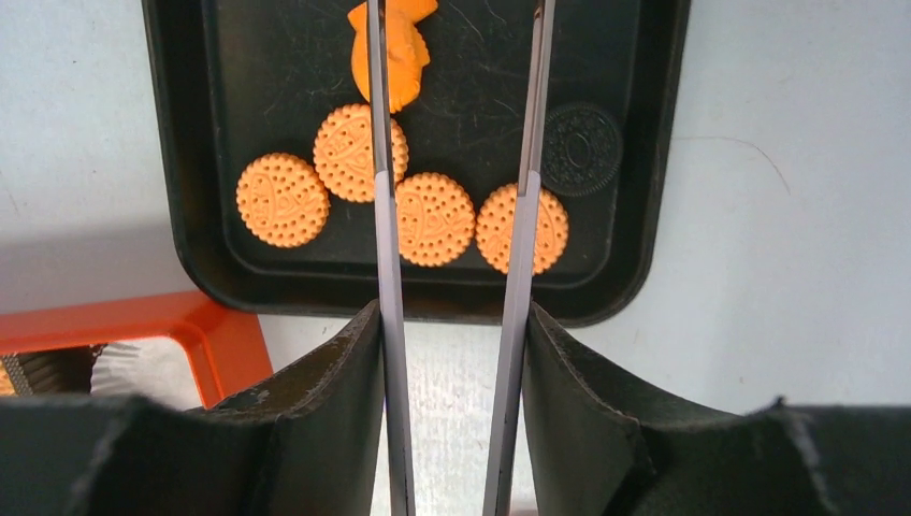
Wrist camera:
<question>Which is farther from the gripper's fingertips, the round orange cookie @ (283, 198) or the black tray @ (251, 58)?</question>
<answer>The black tray</answer>
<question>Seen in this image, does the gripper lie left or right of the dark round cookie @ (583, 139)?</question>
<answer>Left</answer>
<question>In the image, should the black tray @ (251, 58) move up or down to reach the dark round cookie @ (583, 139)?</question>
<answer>Down</answer>
